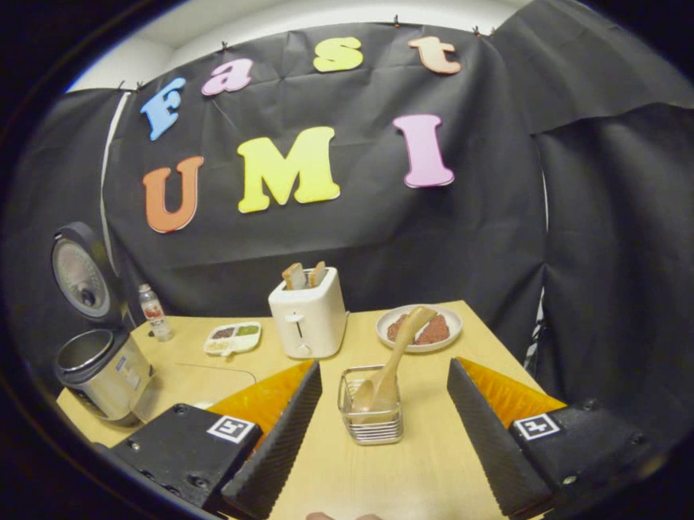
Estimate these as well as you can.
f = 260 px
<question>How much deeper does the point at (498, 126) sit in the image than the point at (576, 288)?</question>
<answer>10.0 cm</answer>
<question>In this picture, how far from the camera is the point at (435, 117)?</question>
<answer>73.3 cm</answer>
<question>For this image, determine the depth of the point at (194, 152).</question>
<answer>75.2 cm</answer>
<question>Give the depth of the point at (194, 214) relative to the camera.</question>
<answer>79.9 cm</answer>
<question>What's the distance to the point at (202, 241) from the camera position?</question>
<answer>82.0 cm</answer>
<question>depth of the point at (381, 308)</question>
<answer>86.6 cm</answer>
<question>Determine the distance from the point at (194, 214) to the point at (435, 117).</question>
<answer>93.7 cm</answer>
